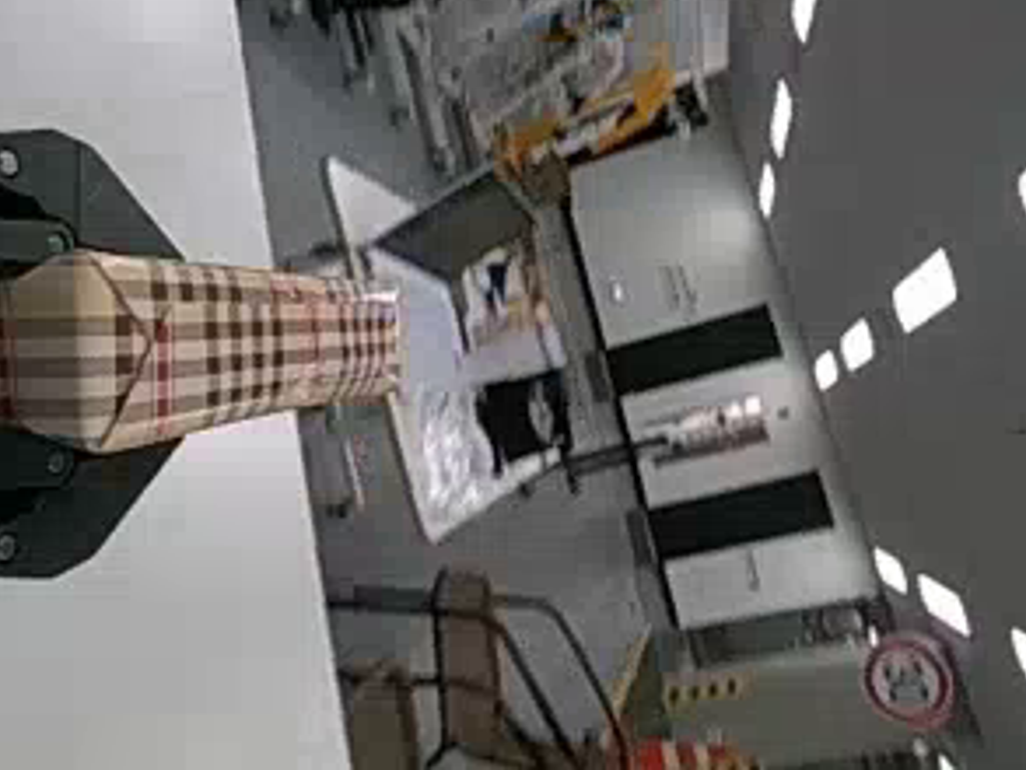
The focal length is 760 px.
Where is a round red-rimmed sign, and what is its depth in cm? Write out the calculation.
Pixel: (905, 673)
Endpoints: (866, 664), (955, 694)
Size in the image = sqrt((955 - 866)**2 + (694 - 664)**2) = 94 px
Real size ~ 48.7 cm
Distance from the camera = focal length * real size / size in the image = 760 * 48.7 / 94 = 393.7 cm
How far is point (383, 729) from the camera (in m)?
1.44
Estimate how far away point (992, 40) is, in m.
3.24
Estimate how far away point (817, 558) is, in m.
9.87
